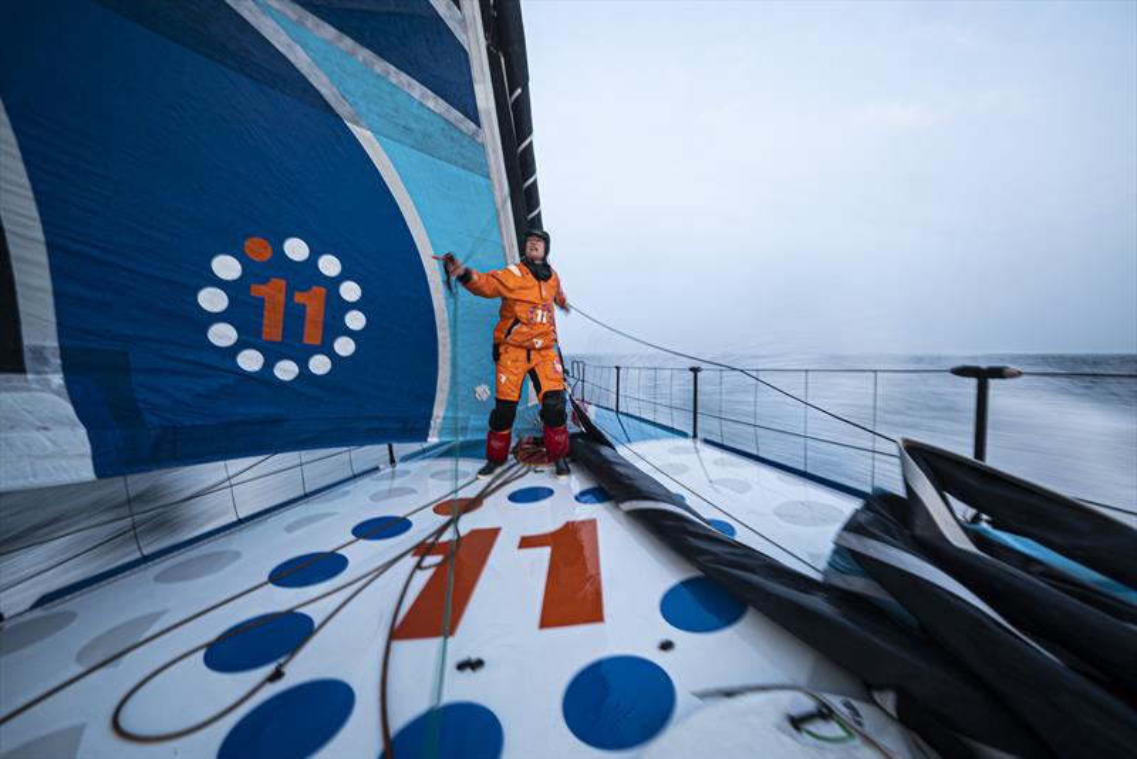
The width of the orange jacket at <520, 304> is 65 centimeters.
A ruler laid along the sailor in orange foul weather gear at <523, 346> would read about 172 centimeters.
